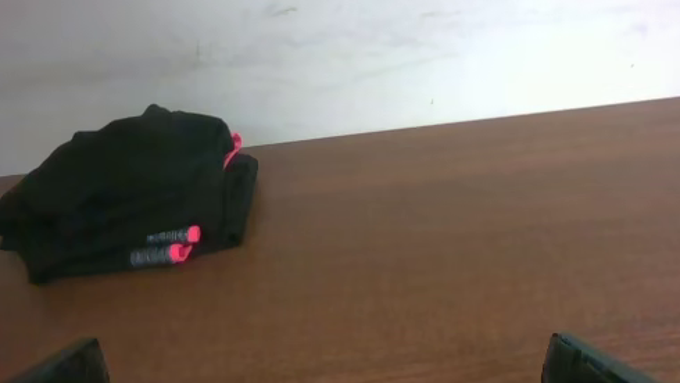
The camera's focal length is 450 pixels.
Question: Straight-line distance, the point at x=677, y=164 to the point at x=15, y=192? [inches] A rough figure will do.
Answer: ~26 in

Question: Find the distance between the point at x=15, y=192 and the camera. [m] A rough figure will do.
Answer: ~0.41 m

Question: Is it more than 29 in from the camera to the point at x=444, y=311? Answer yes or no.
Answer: No

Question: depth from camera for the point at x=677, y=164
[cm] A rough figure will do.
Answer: ~48 cm

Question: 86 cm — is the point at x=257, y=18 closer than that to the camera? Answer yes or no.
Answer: Yes

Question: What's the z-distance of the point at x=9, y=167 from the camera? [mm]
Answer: ~623 mm

